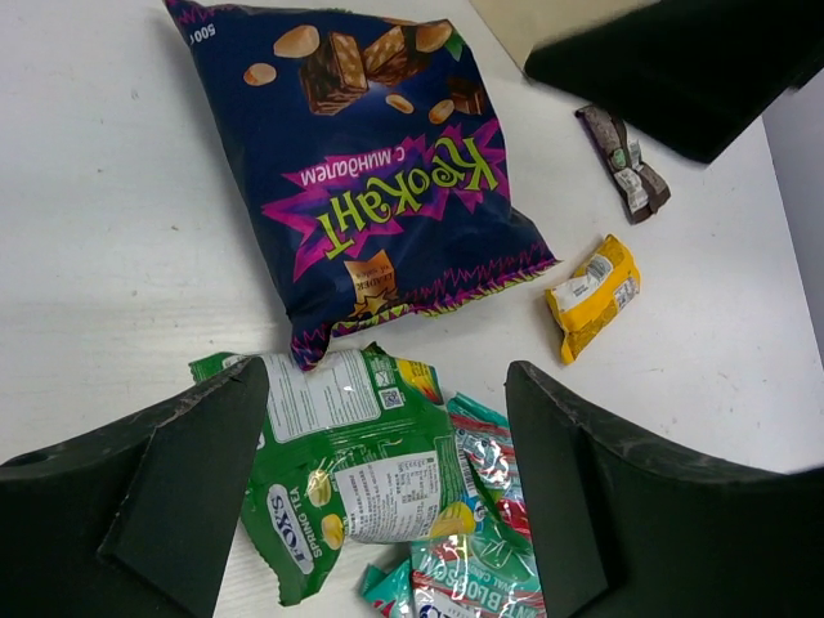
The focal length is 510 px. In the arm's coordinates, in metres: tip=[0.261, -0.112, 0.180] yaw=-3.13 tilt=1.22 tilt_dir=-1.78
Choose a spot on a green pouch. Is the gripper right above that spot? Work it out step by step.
Green pouch: pixel (358, 462)
Spot straight below the gripper: (244, 411)
Error right in the image ≈ 0.045 m
Error up in the image ≈ -0.028 m
Image right, in the arm's axes = (cos(yaw), sin(yaw)) = (cos(-3.13), sin(-3.13)) = (-1.000, -0.012)
Image up, in the arm's axes = (-sin(yaw), cos(yaw)) = (0.012, -1.000)
Move = error right * image right + error up * image up = 0.045 * (-1.000, -0.012) + (-0.028) * (0.012, -1.000) = (-0.045, 0.027) m
Target = tip + move = (0.261, -0.112) + (-0.045, 0.027) = (0.216, -0.085) m
Distance to move = sqrt((-0.045)^2 + 0.027^2) = 0.052 m
Lined up (within 0.02 m)? 0.052 >= 0.02, so no
